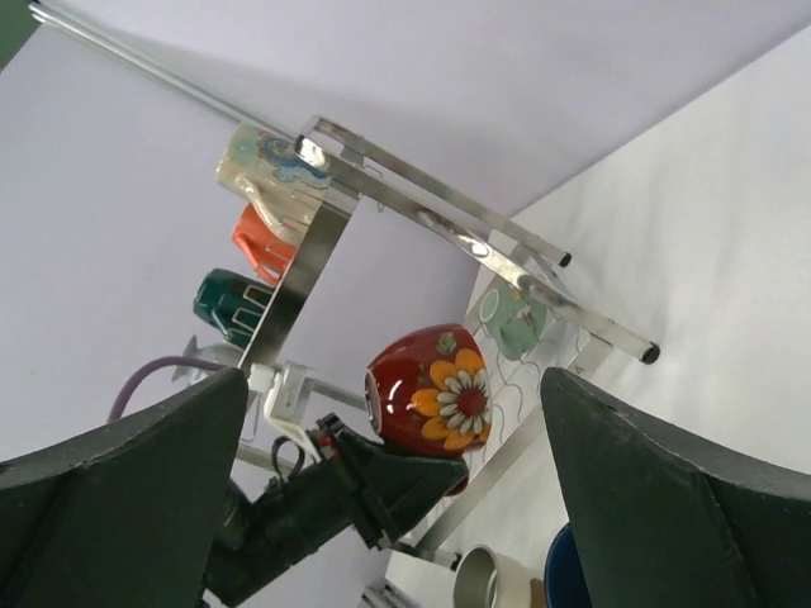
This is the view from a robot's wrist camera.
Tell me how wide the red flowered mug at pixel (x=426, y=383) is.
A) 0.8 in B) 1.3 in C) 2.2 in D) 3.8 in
D
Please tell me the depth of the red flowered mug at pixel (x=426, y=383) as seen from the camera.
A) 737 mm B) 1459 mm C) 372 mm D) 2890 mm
C
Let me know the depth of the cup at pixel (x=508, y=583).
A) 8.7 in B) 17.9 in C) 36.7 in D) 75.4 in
B
